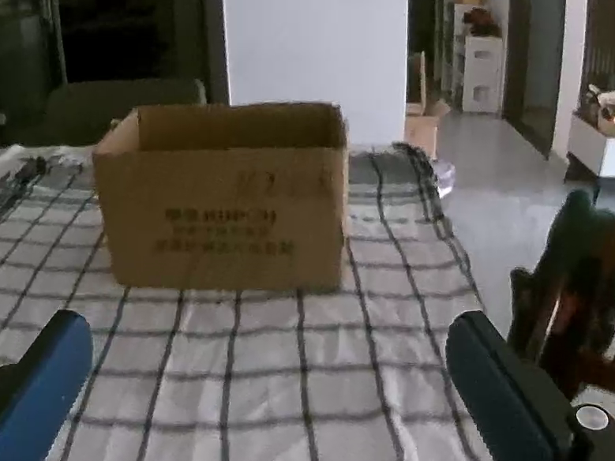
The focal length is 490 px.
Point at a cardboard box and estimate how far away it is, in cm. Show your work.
Position in the image: (223, 217)
Edge pixels: (98, 197), (346, 197)
Span in the image = 346 − 98 = 248 px
Real span ≈ 22.9 cm
Distance from the camera = focal length × real span / span in the image = 490 × 22.9 / 248 = 45.2 cm
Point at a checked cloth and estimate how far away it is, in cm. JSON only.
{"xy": [230, 421], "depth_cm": 32.4}
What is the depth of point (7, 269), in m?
0.512
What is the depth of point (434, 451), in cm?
28.2
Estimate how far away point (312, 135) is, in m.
0.548
